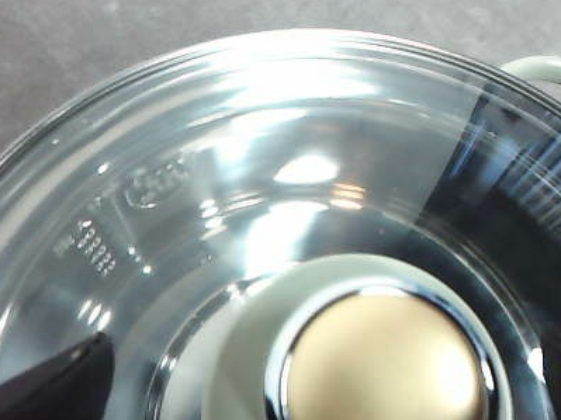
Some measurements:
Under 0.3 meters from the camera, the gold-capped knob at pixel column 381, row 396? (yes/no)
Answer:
Yes
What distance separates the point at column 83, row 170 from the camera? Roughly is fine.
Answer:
0.20 meters
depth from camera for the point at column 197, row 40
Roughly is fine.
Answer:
0.37 meters
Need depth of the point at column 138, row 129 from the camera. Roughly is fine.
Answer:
0.21 meters
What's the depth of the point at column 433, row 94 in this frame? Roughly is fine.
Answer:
0.22 meters
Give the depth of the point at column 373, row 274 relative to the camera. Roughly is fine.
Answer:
0.14 meters
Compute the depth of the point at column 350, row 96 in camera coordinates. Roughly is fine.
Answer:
0.22 meters
